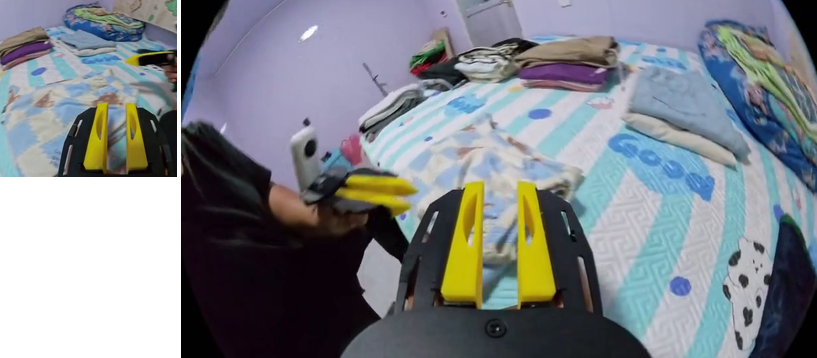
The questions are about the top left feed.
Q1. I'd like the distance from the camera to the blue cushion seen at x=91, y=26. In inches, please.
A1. Depth: 49.5 in.

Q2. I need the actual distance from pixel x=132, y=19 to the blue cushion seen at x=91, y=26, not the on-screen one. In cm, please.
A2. 63.0 cm or so.

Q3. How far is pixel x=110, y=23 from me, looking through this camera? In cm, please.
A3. About 110.8 cm from the camera.

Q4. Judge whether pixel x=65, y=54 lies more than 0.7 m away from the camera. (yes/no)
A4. Yes.

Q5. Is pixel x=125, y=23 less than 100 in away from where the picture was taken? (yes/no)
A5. Yes.

